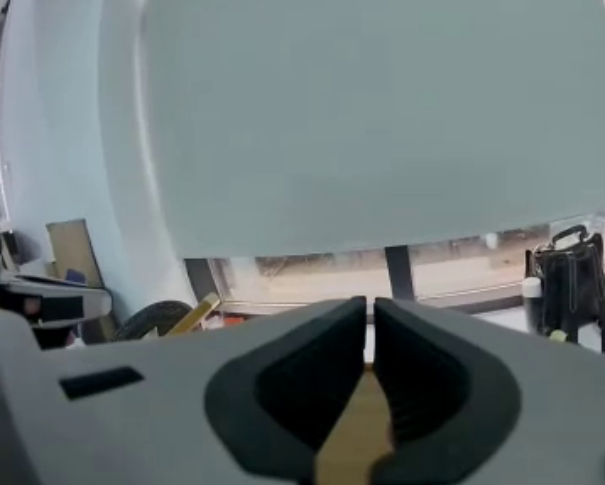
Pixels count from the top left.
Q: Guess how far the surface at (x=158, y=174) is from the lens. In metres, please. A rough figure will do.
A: around 1.04 m
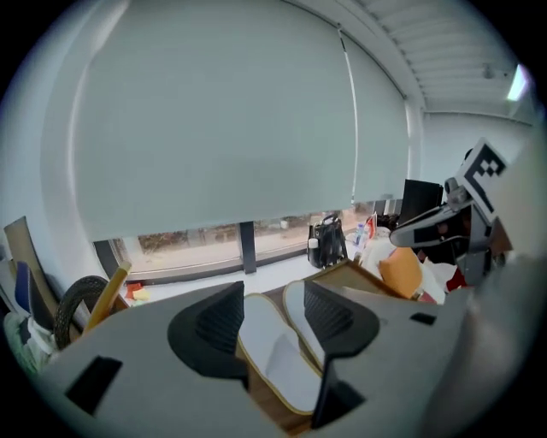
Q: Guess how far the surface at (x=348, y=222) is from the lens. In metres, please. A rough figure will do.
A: around 1.50 m
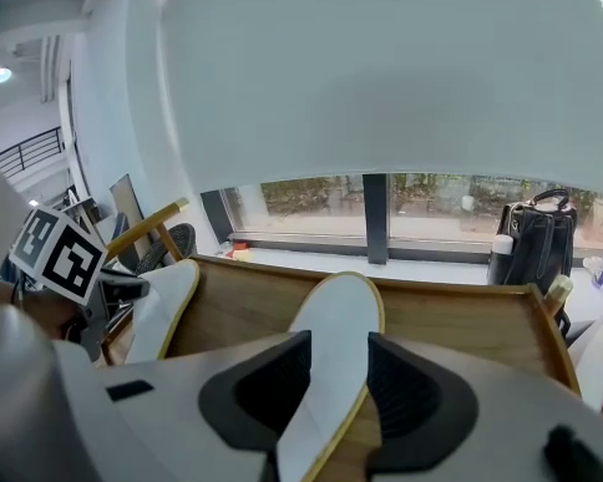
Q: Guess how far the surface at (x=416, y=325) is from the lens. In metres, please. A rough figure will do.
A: around 0.17 m
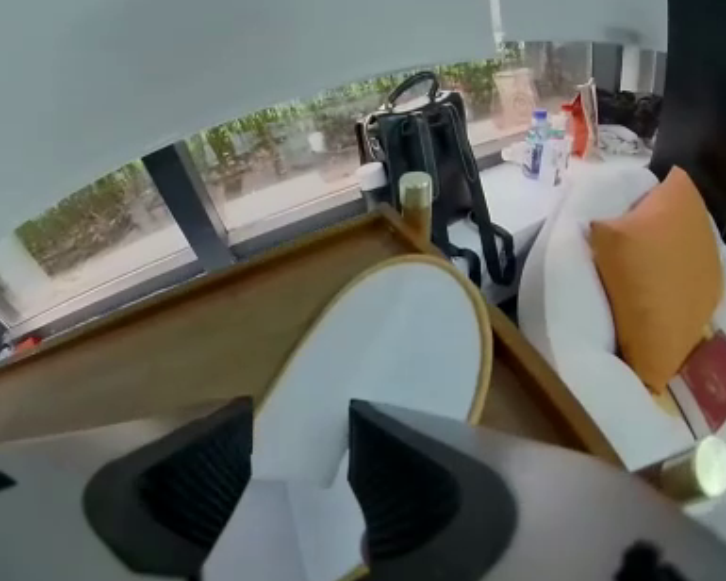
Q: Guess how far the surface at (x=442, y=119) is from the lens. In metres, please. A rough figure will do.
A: around 0.55 m
